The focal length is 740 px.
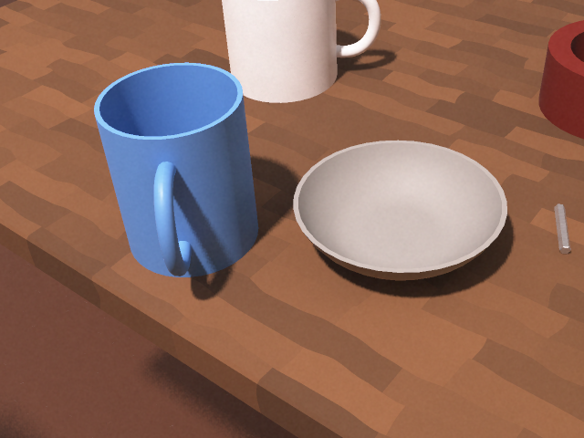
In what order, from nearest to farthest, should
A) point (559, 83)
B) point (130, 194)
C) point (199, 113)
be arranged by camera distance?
point (130, 194) < point (199, 113) < point (559, 83)

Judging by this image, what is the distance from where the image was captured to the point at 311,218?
1.505ft

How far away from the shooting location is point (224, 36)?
0.704m

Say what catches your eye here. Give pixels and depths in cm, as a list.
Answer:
- mug (182, 160): 39.7 cm
- bowl (400, 209): 48.3 cm

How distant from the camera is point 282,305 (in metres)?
0.429

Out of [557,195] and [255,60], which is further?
[255,60]

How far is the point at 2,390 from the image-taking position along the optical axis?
1582 millimetres

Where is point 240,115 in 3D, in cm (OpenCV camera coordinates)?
(-2.9, -5.8, 41.4)

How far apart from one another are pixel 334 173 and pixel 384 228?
0.050 meters

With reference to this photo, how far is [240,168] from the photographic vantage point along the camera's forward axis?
42.8 cm

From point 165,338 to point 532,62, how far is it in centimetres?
39.7

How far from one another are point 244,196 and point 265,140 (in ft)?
0.423

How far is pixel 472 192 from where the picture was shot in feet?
1.540

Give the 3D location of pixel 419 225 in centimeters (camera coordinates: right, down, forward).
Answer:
(8.1, 0.4, 47.0)

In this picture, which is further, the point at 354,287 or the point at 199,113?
the point at 199,113

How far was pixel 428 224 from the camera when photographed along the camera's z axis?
1.543 ft

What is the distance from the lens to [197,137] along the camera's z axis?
392mm

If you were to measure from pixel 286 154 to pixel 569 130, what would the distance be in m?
0.209
